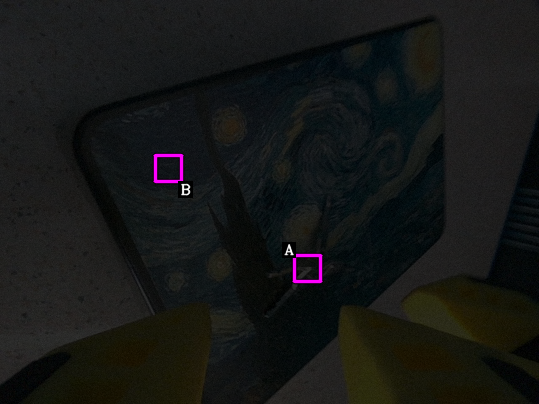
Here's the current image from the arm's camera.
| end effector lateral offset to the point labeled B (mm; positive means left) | 42 |
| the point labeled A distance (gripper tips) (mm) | 99 |
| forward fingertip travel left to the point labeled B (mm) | 52 |
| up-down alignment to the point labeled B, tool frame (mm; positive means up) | 26 |
